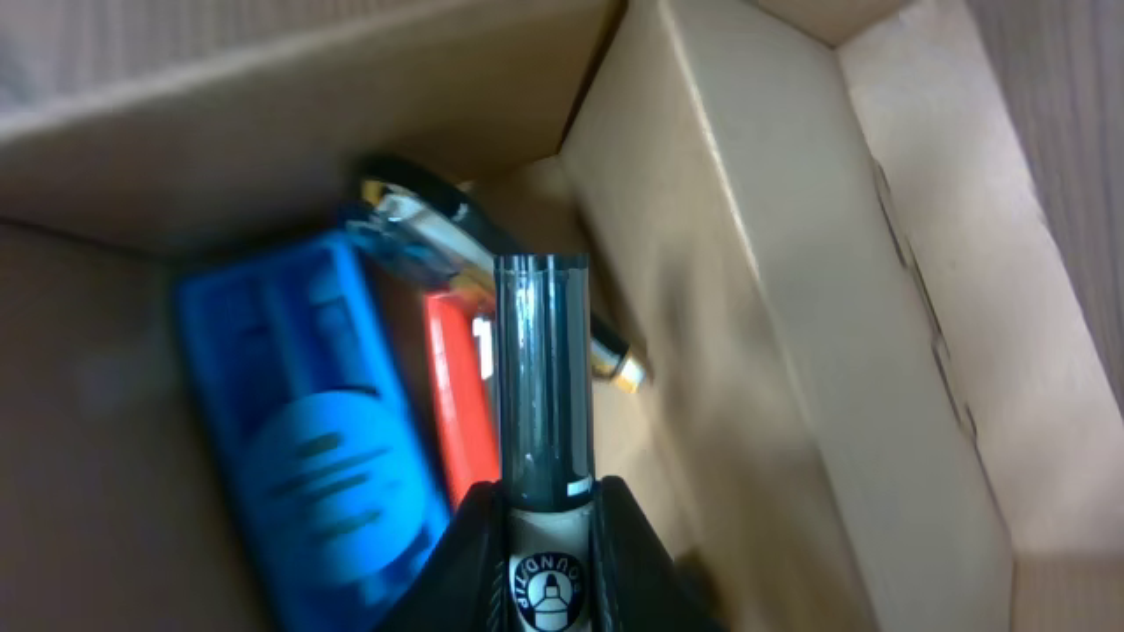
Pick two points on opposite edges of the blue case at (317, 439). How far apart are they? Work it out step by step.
Real span ≈ 5.3 cm
Opposite edges: (225, 473), (407, 407)
Apparent span = √((407 − 225)² + (473 − 407)²) = 194 px
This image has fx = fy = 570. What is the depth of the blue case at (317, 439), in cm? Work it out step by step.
Depth = focal length × real span / apparent span = 570 × 5.3 / 194 = 15.6 cm
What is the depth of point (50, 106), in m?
0.09
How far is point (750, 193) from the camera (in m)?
0.11
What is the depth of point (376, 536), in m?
0.16
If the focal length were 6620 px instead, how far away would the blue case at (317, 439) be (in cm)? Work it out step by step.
Depth = focal length × real span / apparent span = 6620 × 5.3 / 194 = 180.9 cm
